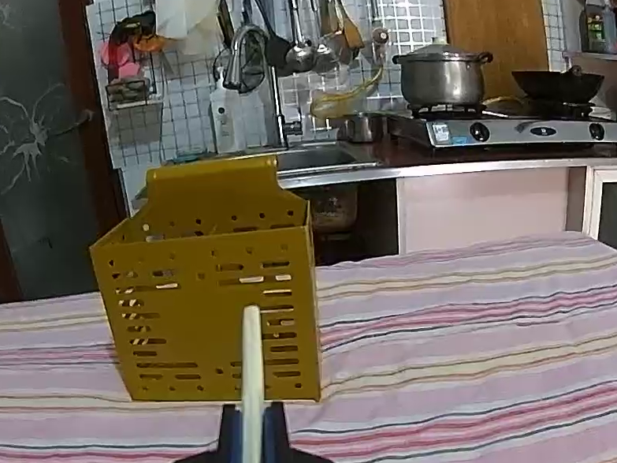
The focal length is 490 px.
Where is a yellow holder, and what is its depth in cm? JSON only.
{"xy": [218, 240], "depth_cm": 31.1}
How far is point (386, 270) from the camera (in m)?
0.509
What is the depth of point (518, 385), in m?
0.310
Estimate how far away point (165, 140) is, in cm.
156.9
